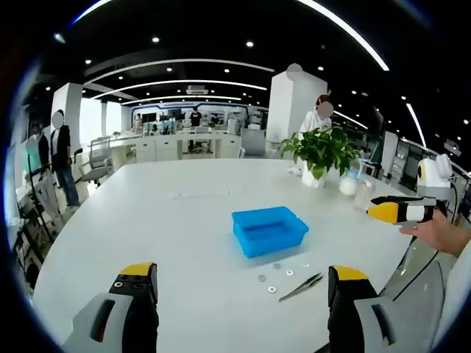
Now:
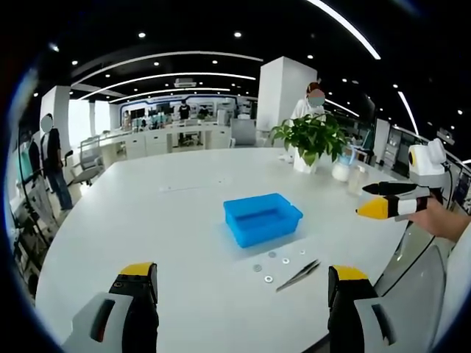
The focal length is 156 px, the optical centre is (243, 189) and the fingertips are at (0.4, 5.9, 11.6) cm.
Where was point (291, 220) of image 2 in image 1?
[297, 234]
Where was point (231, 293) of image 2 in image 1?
[235, 301]
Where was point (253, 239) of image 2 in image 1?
[259, 250]
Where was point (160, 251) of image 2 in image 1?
[164, 255]
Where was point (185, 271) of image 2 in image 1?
[190, 276]
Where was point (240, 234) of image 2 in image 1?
[246, 245]
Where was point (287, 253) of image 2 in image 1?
[291, 265]
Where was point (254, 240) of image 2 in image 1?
[260, 251]
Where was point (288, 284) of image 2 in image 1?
[291, 295]
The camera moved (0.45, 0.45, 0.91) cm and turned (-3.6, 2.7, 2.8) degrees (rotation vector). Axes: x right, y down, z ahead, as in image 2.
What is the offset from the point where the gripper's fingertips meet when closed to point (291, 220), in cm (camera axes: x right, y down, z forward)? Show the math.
Same point in image 1: (297, 234)
Lens distortion: small
Corrected for the turn = (297, 234) rotated by (3.6, -2.7, -2.8) degrees = (290, 221)
Disparity in x = 290 − 291 = -1 px, too small to triangulate
Depth by eye ≈ 35.3 cm
Right of the camera ≈ 11.4 cm
Down from the camera ≈ 7.4 cm
From the fingertips = (right, down, depth) − fingertips = (11.4, 7.4, 35.3) − (0.4, 5.9, 11.6) = (11.0, 1.5, 23.7) cm
If I closed now, would that point be between the fingertips? no
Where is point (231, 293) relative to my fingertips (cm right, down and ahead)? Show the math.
Same point in image 1: (235, 301)
Lens distortion: too large to triangulate
Depth by eye ≈ 22.6 cm
Right of the camera ≈ -2.1 cm
Down from the camera ≈ 18.0 cm
From the fingertips = (right, down, depth) − fingertips = (-2.1, 18.0, 22.6) − (0.4, 5.9, 11.6) = (-2.5, 12.1, 11.0) cm
If I closed now, would that point be between the fingertips? no
